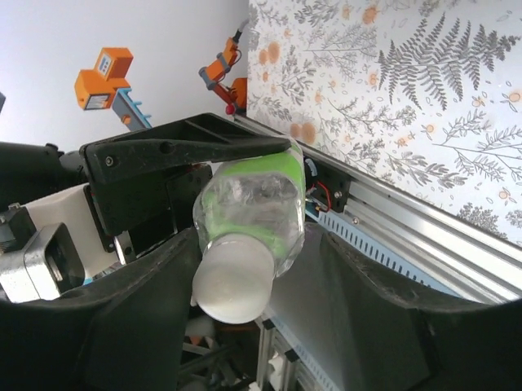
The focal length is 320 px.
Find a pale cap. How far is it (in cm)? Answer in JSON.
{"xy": [235, 282], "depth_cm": 12.4}
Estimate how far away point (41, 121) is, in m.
0.613
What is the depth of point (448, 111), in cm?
35.9
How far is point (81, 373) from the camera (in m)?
0.060
